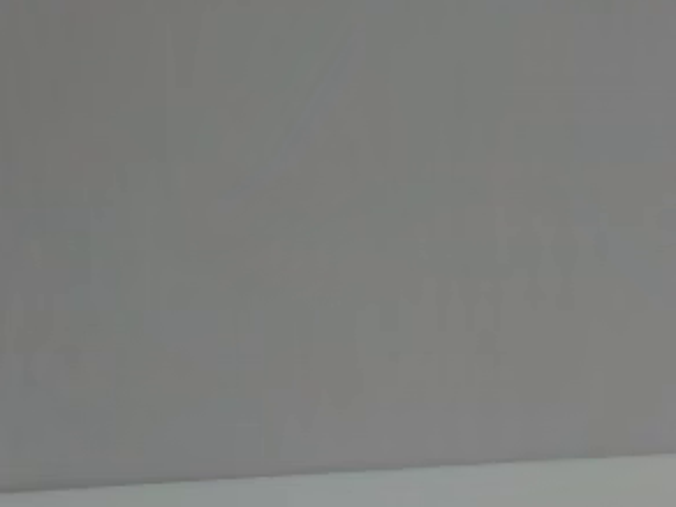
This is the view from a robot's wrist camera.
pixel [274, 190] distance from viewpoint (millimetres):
470
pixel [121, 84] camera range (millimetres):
467
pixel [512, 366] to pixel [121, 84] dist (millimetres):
162
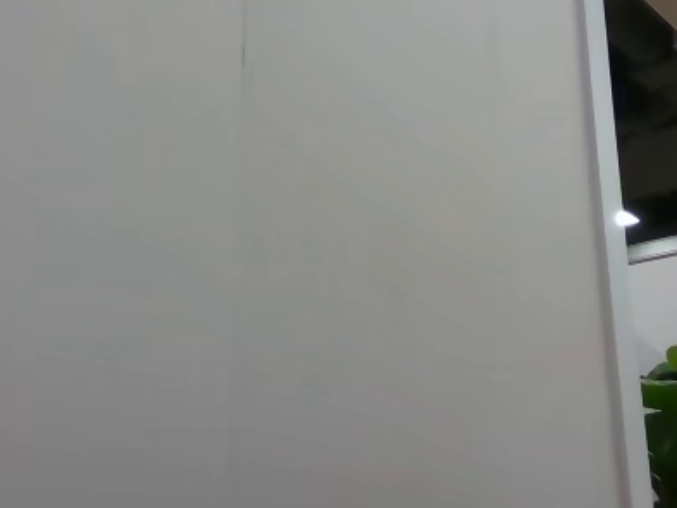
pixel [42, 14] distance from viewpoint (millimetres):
608
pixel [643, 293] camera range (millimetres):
3900
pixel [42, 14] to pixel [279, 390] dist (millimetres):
289
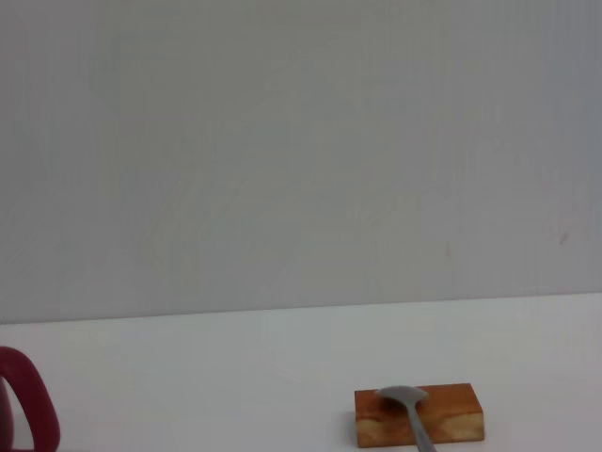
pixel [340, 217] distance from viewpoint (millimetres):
462
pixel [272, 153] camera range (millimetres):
452
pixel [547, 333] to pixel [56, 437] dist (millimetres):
308
